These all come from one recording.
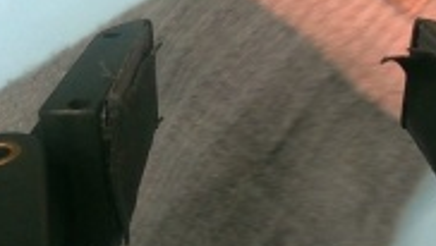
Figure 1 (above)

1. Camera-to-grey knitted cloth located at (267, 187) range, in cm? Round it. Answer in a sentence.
The grey knitted cloth located at (267, 187) appears at a camera distance of 16 centimeters.
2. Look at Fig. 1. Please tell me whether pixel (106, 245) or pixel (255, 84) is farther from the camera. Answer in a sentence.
Checking pixel (106, 245) against pixel (255, 84), the farther from the camera turns out to be pixel (255, 84).
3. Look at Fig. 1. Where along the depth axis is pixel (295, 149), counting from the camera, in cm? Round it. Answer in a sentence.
Pixel (295, 149) appears at a camera distance of 16 centimeters.
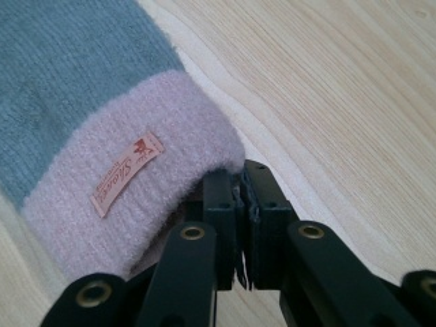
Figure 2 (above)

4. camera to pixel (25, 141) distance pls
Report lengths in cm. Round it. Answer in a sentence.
The camera depth at pixel (25, 141) is 10 centimeters.
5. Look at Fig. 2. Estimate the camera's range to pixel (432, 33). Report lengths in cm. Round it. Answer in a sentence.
From where the picture was taken, pixel (432, 33) is about 23 centimeters away.
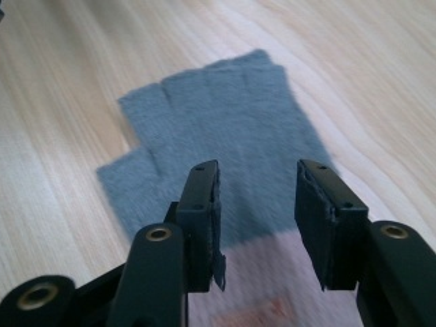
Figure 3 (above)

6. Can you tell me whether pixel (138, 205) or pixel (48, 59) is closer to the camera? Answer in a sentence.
Looking at pixel (138, 205) and pixel (48, 59), the camera sits closer to pixel (138, 205).
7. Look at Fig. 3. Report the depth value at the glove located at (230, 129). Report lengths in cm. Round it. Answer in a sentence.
Relative to the camera, the glove located at (230, 129) sits at a depth of 17 centimeters.
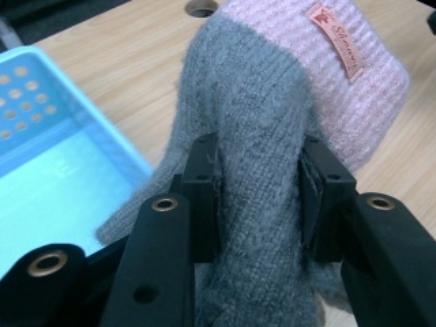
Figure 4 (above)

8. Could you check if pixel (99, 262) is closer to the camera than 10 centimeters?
Yes
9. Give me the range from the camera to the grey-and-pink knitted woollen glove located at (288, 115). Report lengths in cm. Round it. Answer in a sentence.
Measured from the camera, the grey-and-pink knitted woollen glove located at (288, 115) is 9 centimeters away.
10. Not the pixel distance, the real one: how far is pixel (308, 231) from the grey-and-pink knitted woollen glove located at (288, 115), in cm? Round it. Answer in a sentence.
The distance of pixel (308, 231) from the grey-and-pink knitted woollen glove located at (288, 115) is about 4 centimeters.
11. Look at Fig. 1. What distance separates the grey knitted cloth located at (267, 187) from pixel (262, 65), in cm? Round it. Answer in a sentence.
The distance separating the grey knitted cloth located at (267, 187) and pixel (262, 65) is roughly 4 centimeters.
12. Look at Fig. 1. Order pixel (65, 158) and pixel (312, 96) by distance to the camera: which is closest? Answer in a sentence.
Of pixel (65, 158) and pixel (312, 96), the camera is closer to pixel (65, 158).
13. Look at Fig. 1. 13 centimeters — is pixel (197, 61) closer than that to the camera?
No
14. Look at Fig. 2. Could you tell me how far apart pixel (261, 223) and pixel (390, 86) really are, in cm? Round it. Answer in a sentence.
The segment joining pixel (261, 223) and pixel (390, 86) has a length of 19 centimeters.
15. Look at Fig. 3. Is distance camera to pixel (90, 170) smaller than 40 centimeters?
Yes
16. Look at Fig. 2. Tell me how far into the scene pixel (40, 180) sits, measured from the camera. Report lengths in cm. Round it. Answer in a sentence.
Along the camera's viewing axis, pixel (40, 180) is 10 centimeters out.
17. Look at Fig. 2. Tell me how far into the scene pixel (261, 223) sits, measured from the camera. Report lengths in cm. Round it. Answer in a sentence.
As far as I can tell, pixel (261, 223) is 7 centimeters from the camera.
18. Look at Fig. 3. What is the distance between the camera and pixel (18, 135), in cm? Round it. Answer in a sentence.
Pixel (18, 135) sits 17 centimeters from the camera.
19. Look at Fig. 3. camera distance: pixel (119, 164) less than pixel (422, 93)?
Yes
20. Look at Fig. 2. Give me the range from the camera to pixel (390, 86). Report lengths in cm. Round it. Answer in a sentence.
Along the camera's viewing axis, pixel (390, 86) is 21 centimeters out.
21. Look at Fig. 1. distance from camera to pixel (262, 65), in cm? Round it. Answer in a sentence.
Seen from the camera, pixel (262, 65) lies at a depth of 16 centimeters.
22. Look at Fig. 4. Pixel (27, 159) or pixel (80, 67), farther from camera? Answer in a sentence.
Of pixel (27, 159) and pixel (80, 67), the one farther from the camera is pixel (80, 67).
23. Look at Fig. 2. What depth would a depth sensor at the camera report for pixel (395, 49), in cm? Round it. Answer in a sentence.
The distance between the camera and pixel (395, 49) comes out to 22 centimeters.
